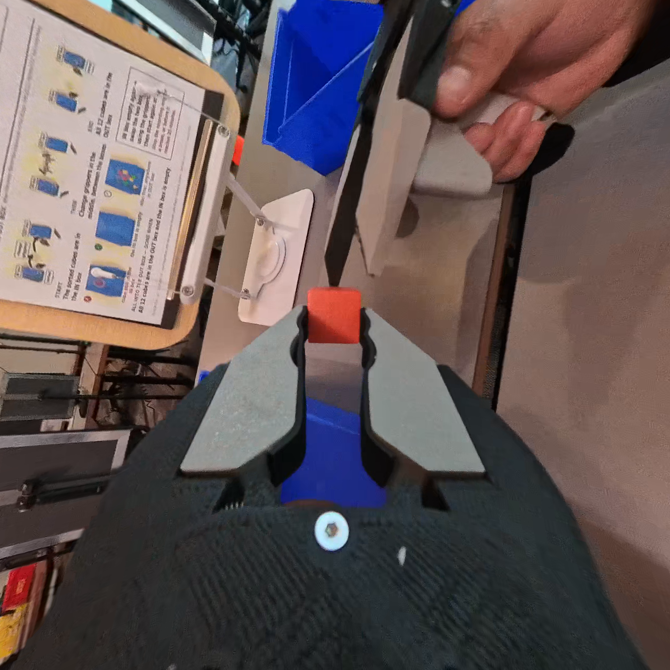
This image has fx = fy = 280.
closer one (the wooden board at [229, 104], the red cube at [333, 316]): The red cube
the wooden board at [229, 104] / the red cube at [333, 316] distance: 37.1 centimetres
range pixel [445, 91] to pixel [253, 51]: 87.8 centimetres
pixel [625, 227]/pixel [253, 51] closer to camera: Pixel [625, 227]
